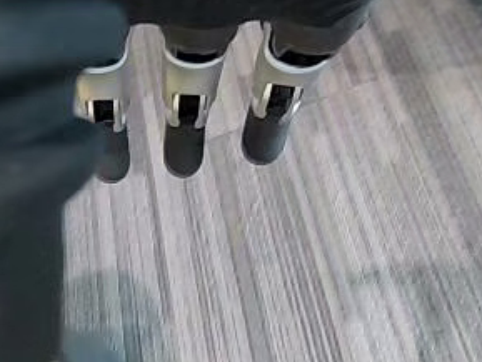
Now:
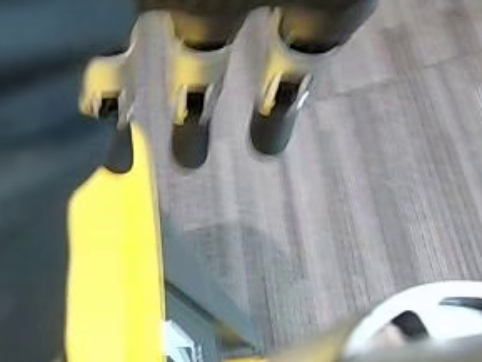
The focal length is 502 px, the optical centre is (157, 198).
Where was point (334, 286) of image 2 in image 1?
[195, 327]
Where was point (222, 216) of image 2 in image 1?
[101, 263]
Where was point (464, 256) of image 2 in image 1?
[301, 294]
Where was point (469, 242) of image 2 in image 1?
[304, 282]
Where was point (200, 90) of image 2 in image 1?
on the gripper
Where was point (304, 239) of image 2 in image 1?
[172, 283]
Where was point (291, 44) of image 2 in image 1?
on the gripper
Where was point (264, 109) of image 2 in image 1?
on the gripper
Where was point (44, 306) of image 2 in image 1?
on the gripper
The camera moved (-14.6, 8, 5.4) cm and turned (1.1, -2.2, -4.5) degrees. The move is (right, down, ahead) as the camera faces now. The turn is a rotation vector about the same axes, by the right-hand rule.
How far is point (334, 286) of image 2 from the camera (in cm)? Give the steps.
Match in image 1: (195, 327)
Lens distortion: small
Without the rotation = (195, 327) rotated by (-1.1, 2.2, 4.5) degrees = (204, 341)
Parallax in x = 204 - 334 = -130 px
Pixels from centre = 204 - 157 = 47 px
Depth = (focal length · move right - pixels from centre · move ahead) / parallax = (502 · (-14.6) - 47 · 5.4) / (-130) = (-7329.2 - 253.8) / (-130) = -7583 / (-130) = 58.3 cm
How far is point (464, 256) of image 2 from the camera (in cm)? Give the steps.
Match in image 1: (301, 294)
Lens distortion: small
Without the rotation = (301, 294) rotated by (-1.1, 2.2, 4.5) degrees = (314, 317)
Parallax in x = 314 - 464 = -150 px
Pixels from centre = 314 - 157 = 157 px
Depth = (focal length · move right - pixels from centre · move ahead) / parallax = (502 · (-14.6) - 157 · 5.4) / (-150) = (-7329.2 - 847.8) / (-150) = -8177 / (-150) = 54.5 cm
